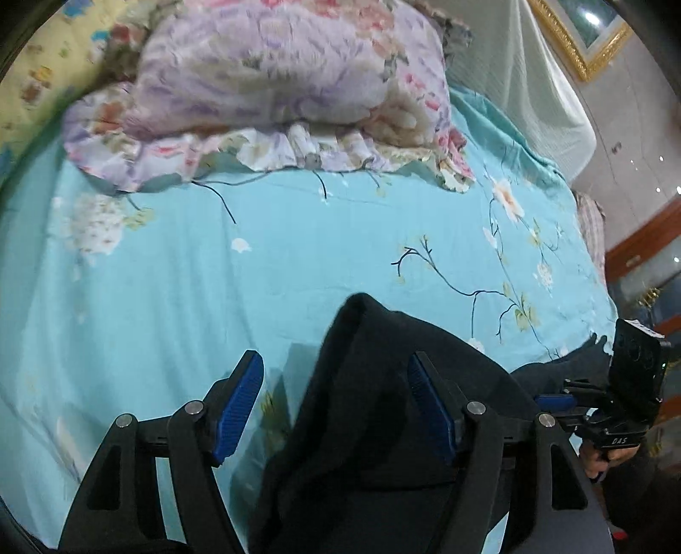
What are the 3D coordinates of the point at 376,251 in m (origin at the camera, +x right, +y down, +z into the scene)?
(0.033, -0.027, 0.208)

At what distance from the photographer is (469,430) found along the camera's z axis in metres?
0.06

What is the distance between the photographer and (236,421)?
7.7 centimetres

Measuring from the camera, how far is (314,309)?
6.67 inches

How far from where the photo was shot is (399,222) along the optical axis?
0.756ft

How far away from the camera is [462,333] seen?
0.721 feet

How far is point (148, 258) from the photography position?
13.1cm

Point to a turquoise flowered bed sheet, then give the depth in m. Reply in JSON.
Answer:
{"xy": [298, 256], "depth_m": 0.177}

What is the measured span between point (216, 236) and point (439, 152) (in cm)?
29.0

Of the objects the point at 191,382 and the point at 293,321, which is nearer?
the point at 191,382

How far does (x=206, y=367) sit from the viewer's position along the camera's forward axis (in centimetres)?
12.8

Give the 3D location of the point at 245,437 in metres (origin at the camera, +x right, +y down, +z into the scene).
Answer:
(-0.050, 0.084, 0.123)

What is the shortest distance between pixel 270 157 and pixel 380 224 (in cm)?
10.8

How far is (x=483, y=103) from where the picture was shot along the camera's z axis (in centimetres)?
35.6

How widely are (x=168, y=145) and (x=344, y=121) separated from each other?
0.16 metres

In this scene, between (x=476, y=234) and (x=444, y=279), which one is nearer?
(x=444, y=279)

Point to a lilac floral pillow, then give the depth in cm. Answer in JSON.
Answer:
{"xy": [290, 77], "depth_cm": 16.4}

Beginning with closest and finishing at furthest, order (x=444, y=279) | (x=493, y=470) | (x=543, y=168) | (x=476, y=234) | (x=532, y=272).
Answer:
(x=493, y=470) → (x=444, y=279) → (x=476, y=234) → (x=532, y=272) → (x=543, y=168)

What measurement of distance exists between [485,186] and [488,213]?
6.7 centimetres
